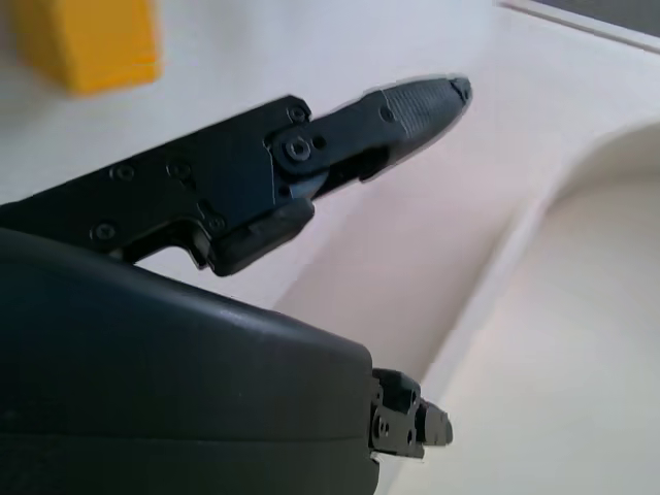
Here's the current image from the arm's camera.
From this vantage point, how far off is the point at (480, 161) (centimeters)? 91.4 cm, roughly.
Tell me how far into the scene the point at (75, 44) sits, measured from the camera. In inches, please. Roughly 7.1 in.
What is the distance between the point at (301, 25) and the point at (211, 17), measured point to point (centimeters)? Straight line: 11.2 cm.
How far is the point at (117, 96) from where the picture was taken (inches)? Somewhere near 10.2 in.
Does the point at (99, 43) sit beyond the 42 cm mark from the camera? no
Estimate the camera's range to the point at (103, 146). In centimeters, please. That's 26.7 cm.
